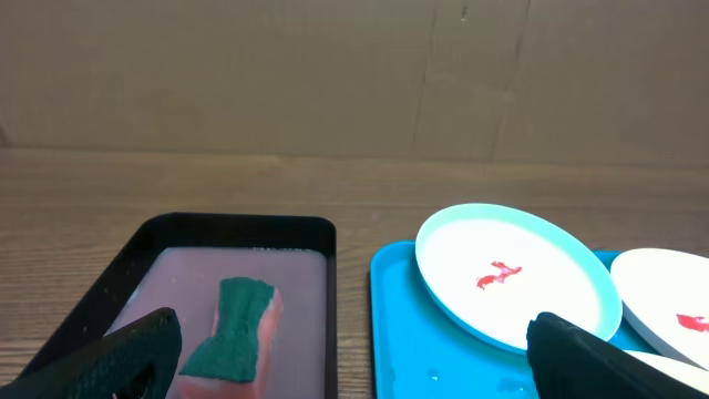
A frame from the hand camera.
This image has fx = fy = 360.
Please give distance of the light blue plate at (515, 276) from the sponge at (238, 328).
25.9 cm.
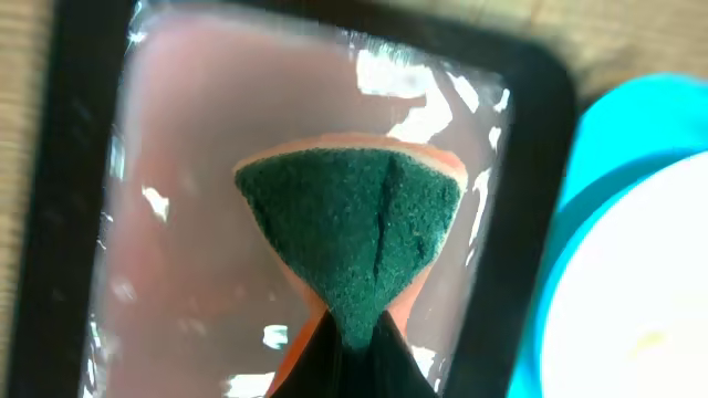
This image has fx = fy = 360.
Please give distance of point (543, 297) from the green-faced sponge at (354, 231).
14.3 cm.
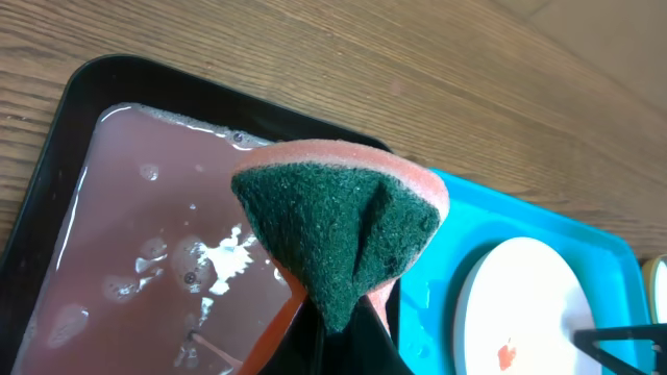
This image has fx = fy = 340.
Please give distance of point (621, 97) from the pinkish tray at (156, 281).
75.1 cm.
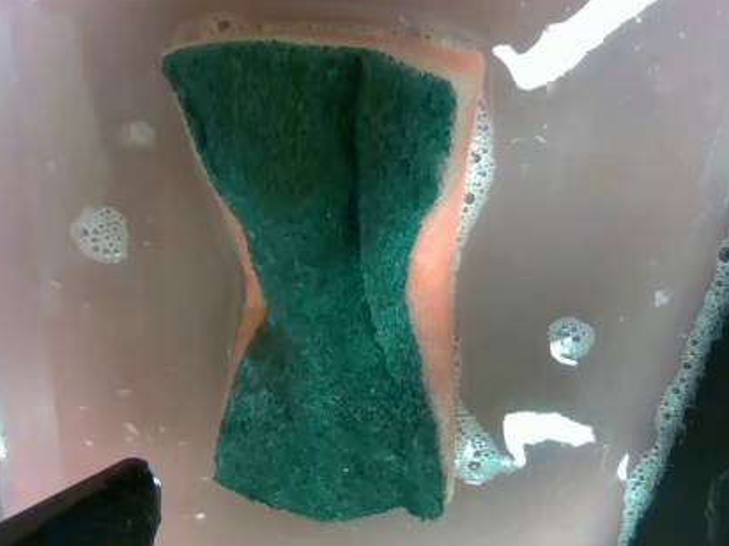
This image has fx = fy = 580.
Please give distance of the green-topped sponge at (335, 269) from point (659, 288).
7.3 cm.
